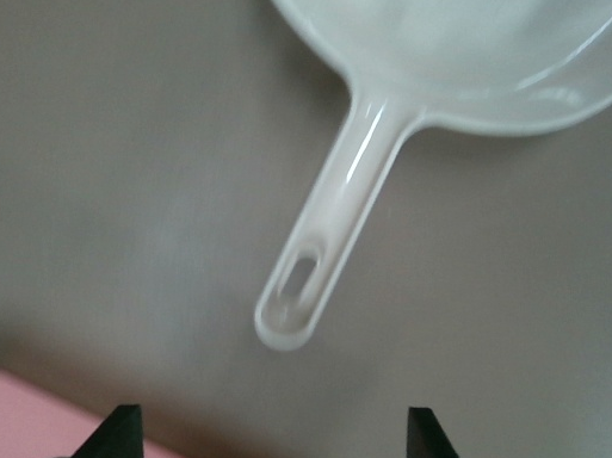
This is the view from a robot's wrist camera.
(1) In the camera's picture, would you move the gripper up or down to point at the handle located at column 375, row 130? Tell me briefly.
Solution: Should be up.
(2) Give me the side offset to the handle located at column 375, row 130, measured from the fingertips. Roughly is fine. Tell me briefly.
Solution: Estimate: 46 millimeters to the right.
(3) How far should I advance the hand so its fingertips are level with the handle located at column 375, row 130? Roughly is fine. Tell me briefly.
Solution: 78 millimeters along the approach axis.
